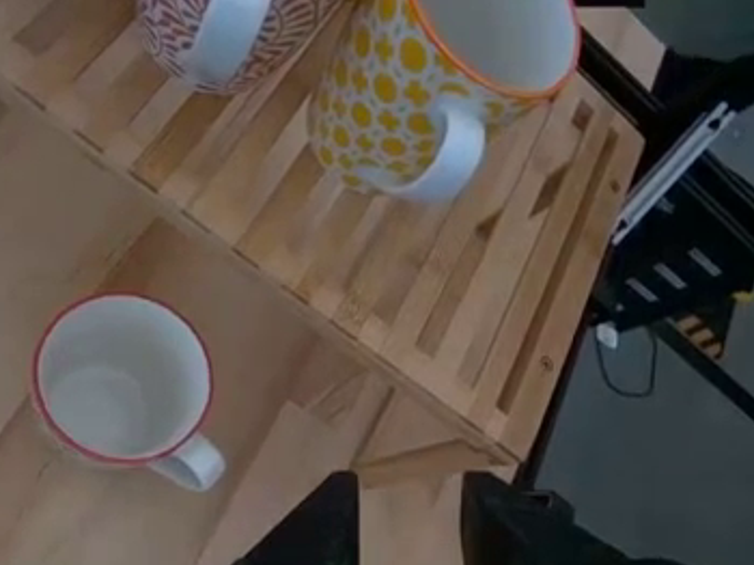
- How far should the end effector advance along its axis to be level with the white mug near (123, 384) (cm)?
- Roughly 30.0 cm.
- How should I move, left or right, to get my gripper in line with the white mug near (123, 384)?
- Left, as far as I can tell.
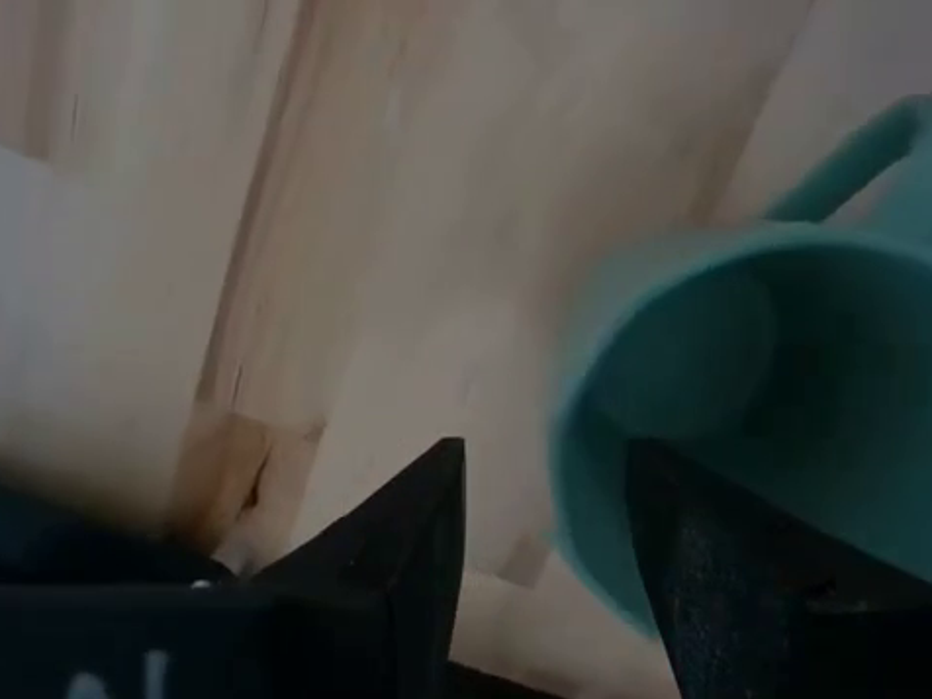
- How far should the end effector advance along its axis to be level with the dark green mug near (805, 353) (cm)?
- Roughly 7.0 cm.
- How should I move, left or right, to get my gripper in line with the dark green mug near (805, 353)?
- Right, as far as I can tell.
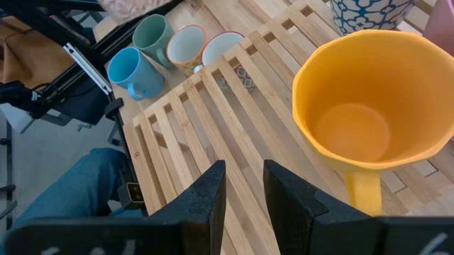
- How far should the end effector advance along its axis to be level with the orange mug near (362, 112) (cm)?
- Roughly 10.6 cm.
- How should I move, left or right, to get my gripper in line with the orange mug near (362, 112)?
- Right, as far as I can tell.
